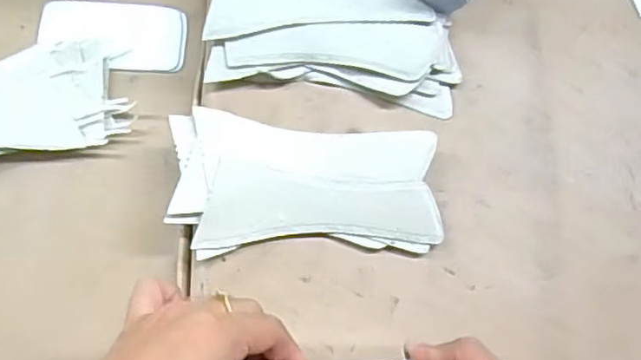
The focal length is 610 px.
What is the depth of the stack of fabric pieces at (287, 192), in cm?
40.3
